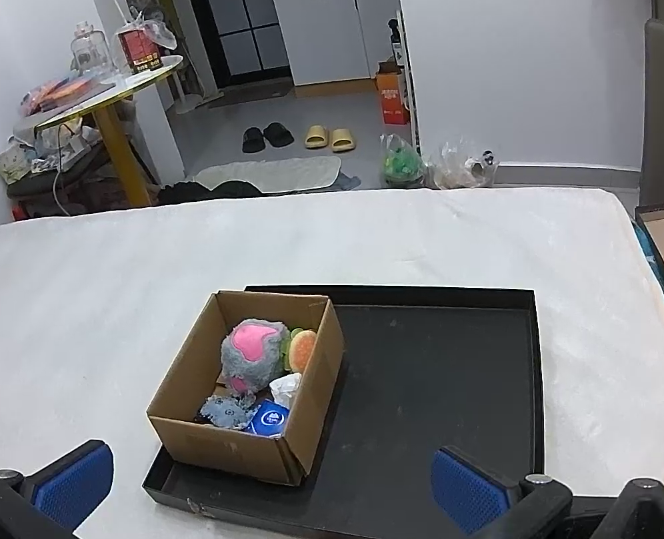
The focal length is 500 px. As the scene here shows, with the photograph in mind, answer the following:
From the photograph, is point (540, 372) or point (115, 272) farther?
point (115, 272)

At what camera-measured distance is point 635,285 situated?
63.8 centimetres

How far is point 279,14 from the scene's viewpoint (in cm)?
272.6

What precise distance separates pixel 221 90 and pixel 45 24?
6.281 feet

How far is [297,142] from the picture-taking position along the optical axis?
244.3 cm

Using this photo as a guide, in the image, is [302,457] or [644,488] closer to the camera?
[644,488]

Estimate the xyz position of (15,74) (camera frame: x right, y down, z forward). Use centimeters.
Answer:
(-128.5, -87.2, 166.9)

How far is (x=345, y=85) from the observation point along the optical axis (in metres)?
2.945

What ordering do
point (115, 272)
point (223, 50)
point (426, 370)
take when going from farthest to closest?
point (223, 50) → point (115, 272) → point (426, 370)

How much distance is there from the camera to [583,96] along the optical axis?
1592mm

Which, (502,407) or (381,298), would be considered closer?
(502,407)

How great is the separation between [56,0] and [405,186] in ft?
5.302

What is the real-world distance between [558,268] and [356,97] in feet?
7.813

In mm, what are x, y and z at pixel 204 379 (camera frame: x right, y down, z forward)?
(-155, 133, 581)

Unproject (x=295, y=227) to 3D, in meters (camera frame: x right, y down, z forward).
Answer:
(-0.066, -0.078, 0.921)

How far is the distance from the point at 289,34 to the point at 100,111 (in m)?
1.771

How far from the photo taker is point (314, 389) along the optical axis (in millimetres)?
507

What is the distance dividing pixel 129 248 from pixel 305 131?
1731mm

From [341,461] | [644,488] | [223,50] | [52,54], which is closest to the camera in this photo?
[644,488]

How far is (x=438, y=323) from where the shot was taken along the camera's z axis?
648 mm

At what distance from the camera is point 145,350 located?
2.331ft

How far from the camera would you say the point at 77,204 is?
5.342 feet

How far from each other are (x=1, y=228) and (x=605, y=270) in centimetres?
148.9
